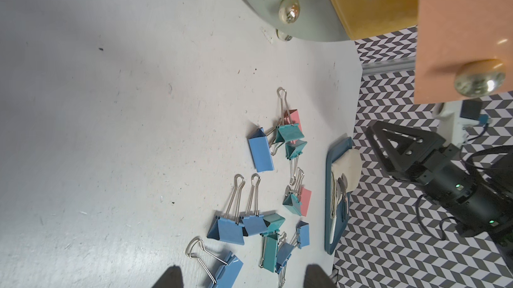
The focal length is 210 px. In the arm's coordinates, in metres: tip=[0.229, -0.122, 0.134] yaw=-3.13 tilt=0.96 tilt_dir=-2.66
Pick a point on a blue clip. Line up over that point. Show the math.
Blue clip: at (222, 278)
Going straight down, the gripper lands at: (117, 209)
Error right in the picture ~ 0.113 m
Error up in the picture ~ -0.110 m
Picture right, in the arm's axes = (cos(yaw), sin(yaw)) = (cos(-3.13), sin(-3.13)) = (-1.000, -0.012)
Picture up, in the arm's axes = (-sin(yaw), cos(yaw)) = (0.012, -1.000)
Move = error right * picture right + error up * picture up = 0.113 * (-1.000, -0.012) + (-0.110) * (0.012, -1.000) = (-0.114, 0.109) m
Goal = tip + move = (0.229, -0.122) + (-0.114, 0.109) = (0.115, -0.013) m
Distance to move = sqrt((-0.114)**2 + 0.109**2) = 0.158 m
Lined up already (within 0.02 m)? 0.158 >= 0.02, so no
